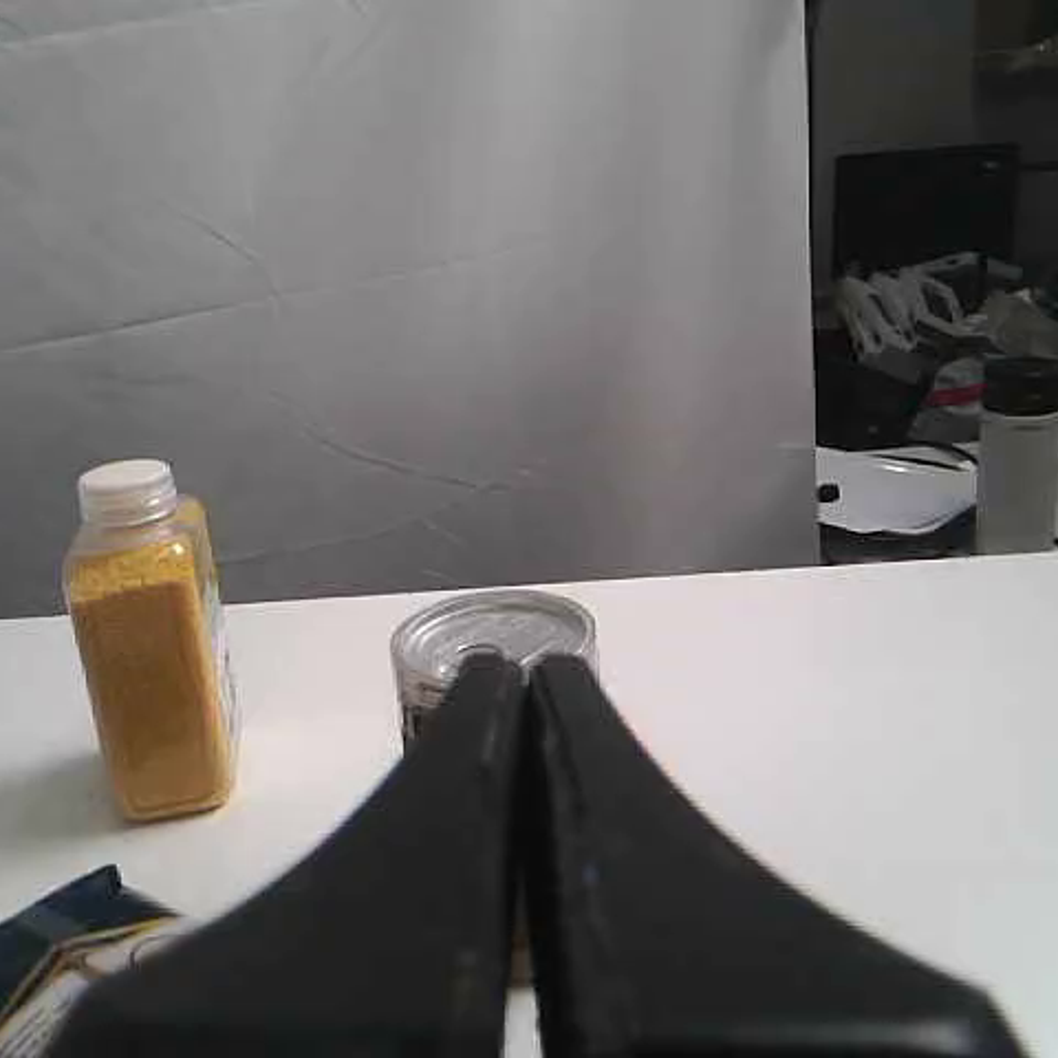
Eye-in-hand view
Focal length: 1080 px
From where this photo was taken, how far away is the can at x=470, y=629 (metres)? Around 0.405 metres.
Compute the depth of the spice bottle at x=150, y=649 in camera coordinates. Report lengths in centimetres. Looks like 48.5 centimetres.
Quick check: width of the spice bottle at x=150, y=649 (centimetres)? Around 6.2 centimetres, I'd say.
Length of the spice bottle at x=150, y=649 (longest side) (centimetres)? Probably 16.9 centimetres.
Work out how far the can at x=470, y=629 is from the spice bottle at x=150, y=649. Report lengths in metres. About 0.167 metres apart.
